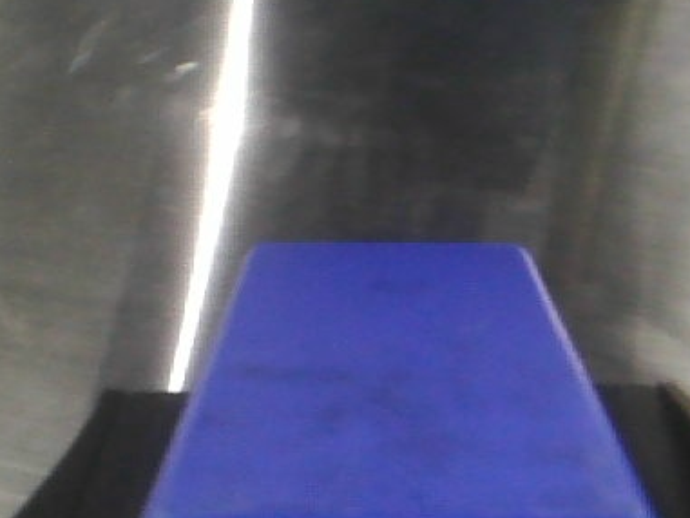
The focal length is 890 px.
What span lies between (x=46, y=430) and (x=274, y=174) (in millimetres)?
87

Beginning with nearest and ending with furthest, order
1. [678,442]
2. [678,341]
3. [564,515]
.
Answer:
[564,515] → [678,442] → [678,341]

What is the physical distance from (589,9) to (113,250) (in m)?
0.14

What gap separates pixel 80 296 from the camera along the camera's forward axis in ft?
0.79

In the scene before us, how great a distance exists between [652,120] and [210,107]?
0.12 m

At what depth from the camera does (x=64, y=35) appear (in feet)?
0.84

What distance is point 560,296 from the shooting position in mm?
229

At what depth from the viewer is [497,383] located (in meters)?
0.09

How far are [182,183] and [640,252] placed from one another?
0.402 ft

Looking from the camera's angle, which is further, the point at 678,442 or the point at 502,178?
the point at 502,178

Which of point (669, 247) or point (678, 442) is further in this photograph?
point (669, 247)

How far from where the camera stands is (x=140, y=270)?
0.24 metres

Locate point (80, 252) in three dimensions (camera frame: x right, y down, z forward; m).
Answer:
(-0.070, -0.002, 0.243)

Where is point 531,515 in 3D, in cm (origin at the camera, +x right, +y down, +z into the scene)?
(1.5, 2.0, 7.1)

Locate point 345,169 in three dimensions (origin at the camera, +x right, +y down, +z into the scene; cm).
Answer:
(0.0, -2.4, 24.1)

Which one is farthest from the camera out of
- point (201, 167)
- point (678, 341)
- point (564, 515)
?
point (201, 167)

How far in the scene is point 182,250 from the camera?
0.791 ft

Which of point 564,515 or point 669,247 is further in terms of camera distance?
point 669,247

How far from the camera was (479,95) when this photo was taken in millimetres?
241

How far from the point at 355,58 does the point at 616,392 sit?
160mm

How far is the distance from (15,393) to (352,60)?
12.4 cm

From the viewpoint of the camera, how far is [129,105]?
251 millimetres

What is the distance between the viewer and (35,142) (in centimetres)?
25.0
